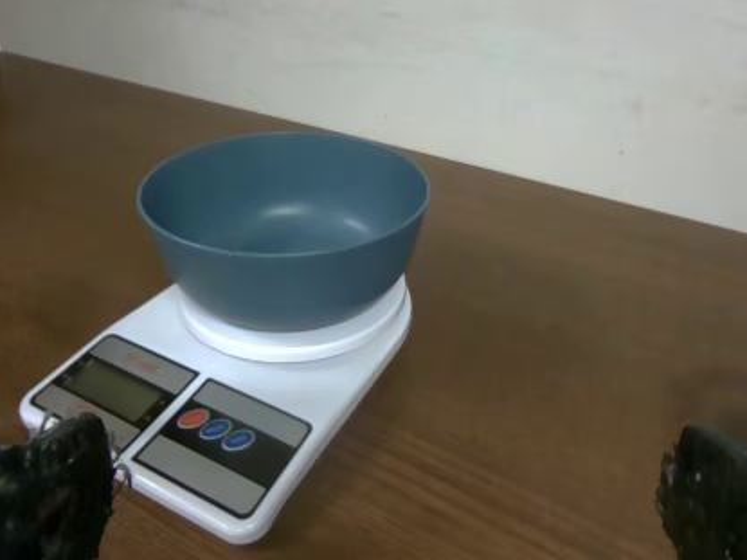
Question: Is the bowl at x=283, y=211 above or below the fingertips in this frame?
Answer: above

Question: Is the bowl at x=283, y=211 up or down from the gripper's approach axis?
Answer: down

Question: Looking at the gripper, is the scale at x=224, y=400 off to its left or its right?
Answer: left

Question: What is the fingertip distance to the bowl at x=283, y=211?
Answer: about 34.3 cm

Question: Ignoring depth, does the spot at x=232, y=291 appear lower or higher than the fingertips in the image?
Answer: higher

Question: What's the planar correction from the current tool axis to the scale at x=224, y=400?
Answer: 9.1 cm left; 13.4 cm down

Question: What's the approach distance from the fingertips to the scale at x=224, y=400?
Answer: about 16.9 cm

